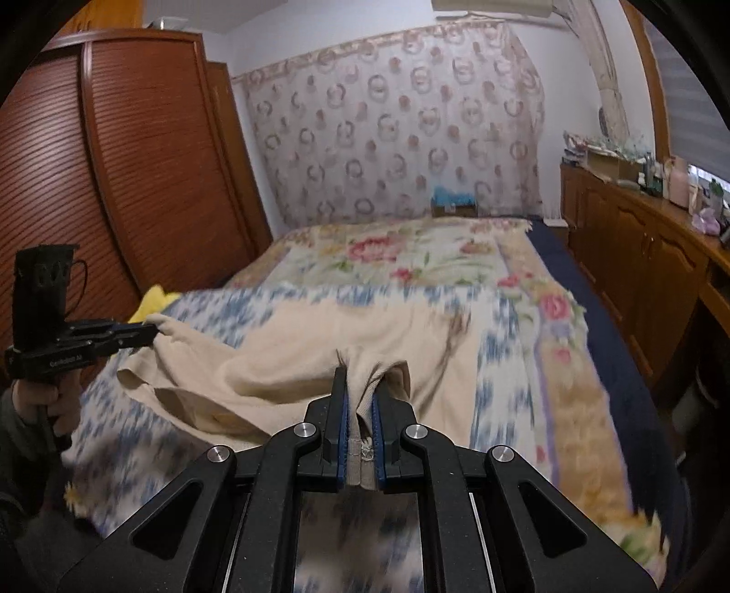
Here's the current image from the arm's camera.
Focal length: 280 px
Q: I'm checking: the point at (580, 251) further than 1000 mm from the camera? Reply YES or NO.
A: YES
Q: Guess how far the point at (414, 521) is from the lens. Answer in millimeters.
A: 148 mm
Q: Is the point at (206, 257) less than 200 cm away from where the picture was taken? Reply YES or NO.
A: YES
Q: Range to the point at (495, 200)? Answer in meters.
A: 1.781 m
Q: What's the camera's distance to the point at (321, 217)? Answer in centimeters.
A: 226.8 cm
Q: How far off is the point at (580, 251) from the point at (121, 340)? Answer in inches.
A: 84.3 in
